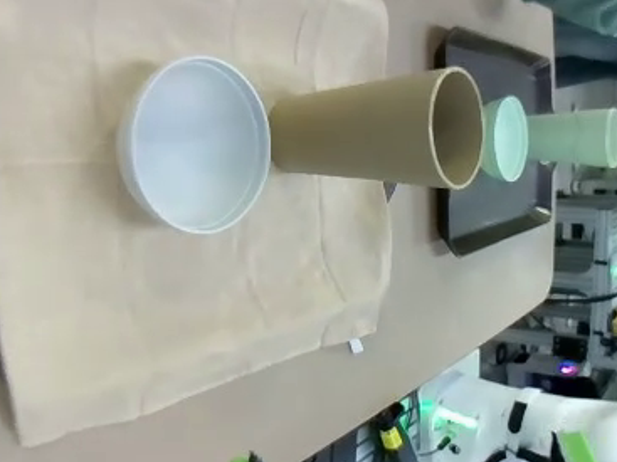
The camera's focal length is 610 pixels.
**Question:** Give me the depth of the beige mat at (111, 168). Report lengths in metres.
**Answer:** 0.401 metres

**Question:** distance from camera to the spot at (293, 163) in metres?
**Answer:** 0.489 metres

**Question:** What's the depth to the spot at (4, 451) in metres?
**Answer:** 0.362 metres

